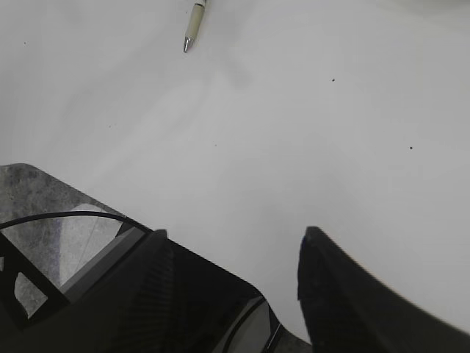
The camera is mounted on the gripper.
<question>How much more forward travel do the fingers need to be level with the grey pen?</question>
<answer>Roughly 34.7 centimeters</answer>
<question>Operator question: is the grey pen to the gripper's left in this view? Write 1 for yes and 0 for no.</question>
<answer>1</answer>
